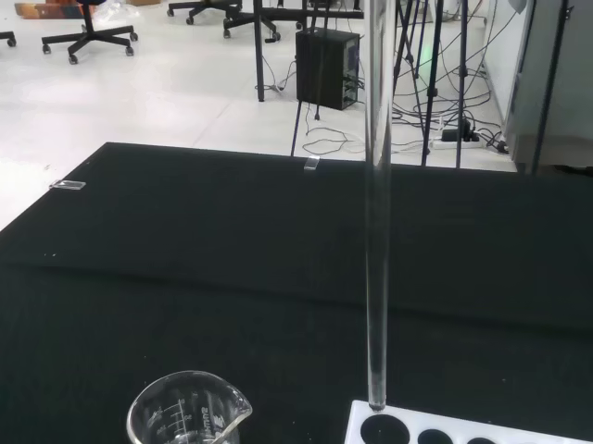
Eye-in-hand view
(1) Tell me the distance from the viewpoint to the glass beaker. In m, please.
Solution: 0.391
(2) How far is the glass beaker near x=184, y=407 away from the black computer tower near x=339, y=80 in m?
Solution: 2.677
